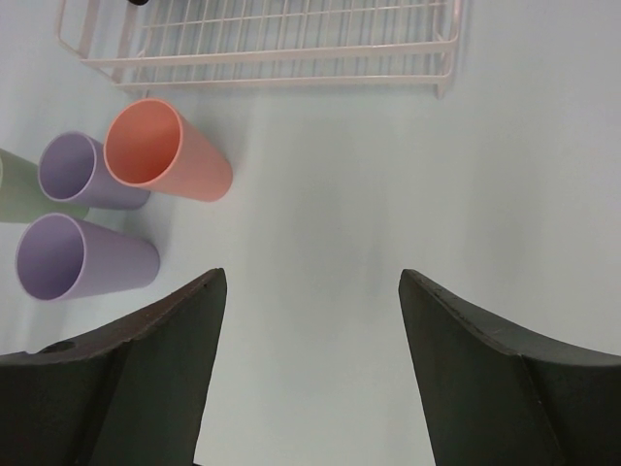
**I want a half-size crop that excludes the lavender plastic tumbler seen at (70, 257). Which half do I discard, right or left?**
left

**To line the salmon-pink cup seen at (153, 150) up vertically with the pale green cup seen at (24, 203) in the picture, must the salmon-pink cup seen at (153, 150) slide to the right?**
no

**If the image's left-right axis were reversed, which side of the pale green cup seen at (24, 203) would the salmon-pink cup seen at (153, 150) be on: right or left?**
left

